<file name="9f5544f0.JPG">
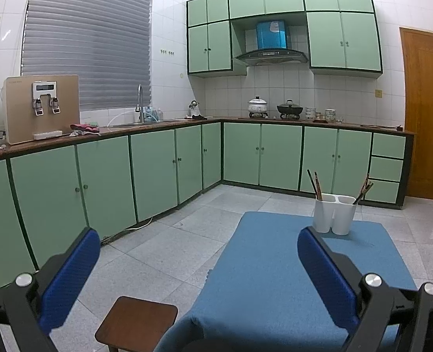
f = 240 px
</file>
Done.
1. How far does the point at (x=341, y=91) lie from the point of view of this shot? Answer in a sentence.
I'd estimate 2.48 m.
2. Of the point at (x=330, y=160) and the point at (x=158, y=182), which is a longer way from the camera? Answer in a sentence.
My answer is the point at (x=330, y=160).
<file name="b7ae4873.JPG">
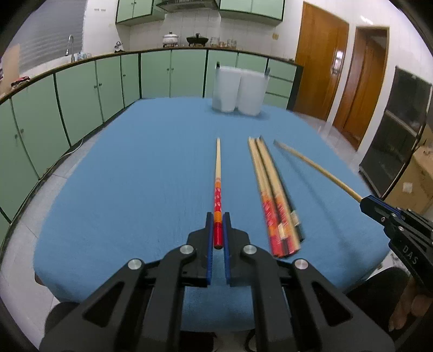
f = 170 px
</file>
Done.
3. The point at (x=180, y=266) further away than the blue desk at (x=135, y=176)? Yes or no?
No.
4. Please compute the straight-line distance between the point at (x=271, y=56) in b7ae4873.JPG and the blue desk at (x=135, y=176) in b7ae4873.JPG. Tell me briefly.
Estimated: 2.12 m.
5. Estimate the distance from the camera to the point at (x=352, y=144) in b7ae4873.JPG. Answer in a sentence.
Its depth is about 1.82 m.
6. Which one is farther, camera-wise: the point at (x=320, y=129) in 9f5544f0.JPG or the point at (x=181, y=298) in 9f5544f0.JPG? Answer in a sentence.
It's the point at (x=320, y=129) in 9f5544f0.JPG.
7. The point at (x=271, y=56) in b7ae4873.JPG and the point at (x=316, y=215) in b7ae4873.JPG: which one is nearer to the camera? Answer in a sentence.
I'd say the point at (x=316, y=215) in b7ae4873.JPG.
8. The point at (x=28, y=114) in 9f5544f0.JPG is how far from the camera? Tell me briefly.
Somewhere near 1.11 m.
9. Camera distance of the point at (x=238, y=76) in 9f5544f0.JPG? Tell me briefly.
Approximately 3.06 m.
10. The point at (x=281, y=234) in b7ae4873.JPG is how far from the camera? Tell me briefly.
Somewhere near 0.17 m.
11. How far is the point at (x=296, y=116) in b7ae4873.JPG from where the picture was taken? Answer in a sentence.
The depth is 0.52 m.
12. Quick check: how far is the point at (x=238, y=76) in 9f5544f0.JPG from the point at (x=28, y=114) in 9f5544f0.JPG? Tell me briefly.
Close to 2.62 m.
